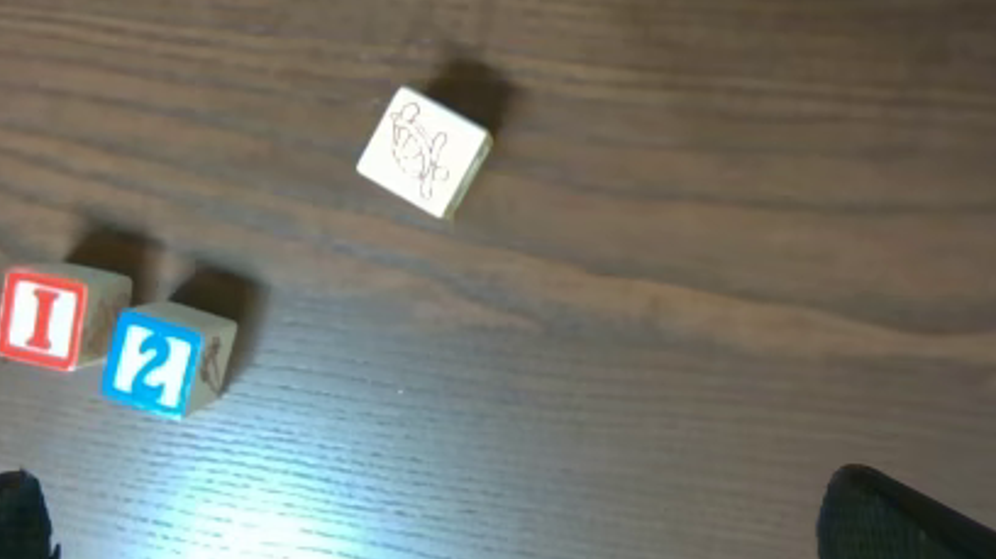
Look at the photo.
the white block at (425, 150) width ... 3.3 centimeters.
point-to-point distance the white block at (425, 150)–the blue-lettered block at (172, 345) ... 10.2 centimeters.
